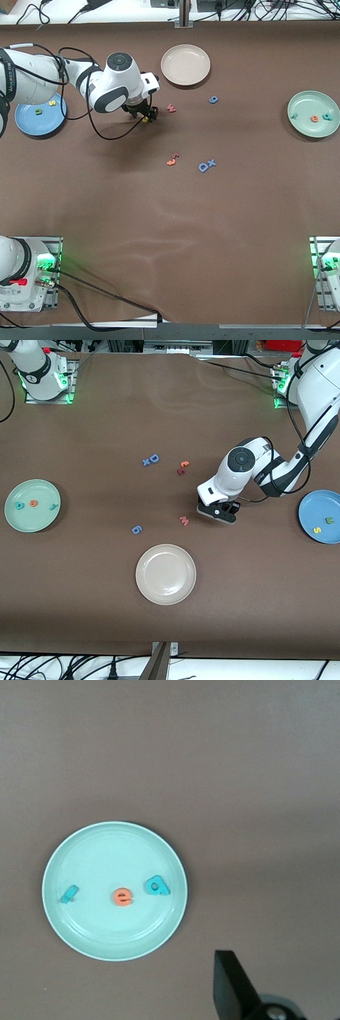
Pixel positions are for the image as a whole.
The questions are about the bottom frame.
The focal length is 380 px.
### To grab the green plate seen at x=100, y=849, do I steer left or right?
Left

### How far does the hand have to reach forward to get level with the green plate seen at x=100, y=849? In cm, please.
36.1 cm

